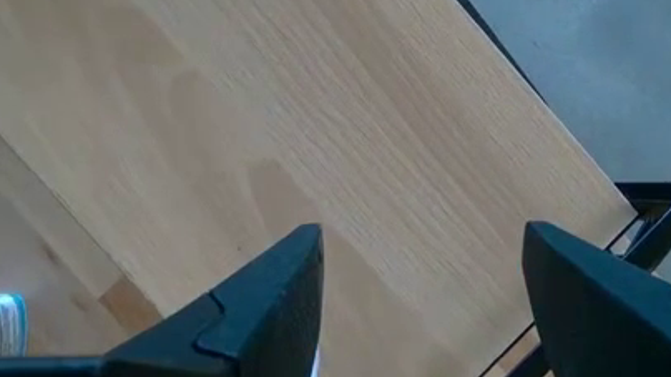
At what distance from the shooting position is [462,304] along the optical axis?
0.249 metres

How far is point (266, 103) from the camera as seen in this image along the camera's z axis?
247 millimetres

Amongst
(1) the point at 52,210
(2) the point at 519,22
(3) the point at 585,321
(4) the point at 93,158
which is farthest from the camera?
(2) the point at 519,22

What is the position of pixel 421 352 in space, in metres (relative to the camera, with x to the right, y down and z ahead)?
(0.040, 0.075, 0.248)

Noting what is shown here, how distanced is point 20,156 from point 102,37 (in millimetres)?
61

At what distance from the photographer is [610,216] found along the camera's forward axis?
253 millimetres

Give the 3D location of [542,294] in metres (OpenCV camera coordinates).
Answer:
(0.037, 0.019, 0.094)

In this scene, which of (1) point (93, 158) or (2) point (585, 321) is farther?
(1) point (93, 158)

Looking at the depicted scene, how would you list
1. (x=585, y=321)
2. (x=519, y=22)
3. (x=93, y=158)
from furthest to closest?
(x=519, y=22), (x=93, y=158), (x=585, y=321)

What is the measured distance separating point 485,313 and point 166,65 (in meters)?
0.184

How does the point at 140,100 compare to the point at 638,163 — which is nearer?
the point at 140,100

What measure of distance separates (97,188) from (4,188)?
184 mm

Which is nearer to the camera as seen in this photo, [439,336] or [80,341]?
[439,336]

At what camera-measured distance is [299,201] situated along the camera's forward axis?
0.245 m

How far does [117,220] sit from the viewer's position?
0.790ft

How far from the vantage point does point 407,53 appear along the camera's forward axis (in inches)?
9.79

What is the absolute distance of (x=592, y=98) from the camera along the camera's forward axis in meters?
1.272

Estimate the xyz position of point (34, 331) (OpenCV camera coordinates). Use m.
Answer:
(-0.200, 0.094, 0.381)

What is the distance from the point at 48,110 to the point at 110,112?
0.083 ft

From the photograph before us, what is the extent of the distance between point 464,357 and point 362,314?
0.052 meters

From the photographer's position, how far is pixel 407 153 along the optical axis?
9.77 inches

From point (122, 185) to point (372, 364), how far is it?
0.136m

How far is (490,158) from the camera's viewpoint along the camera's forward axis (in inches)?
9.85
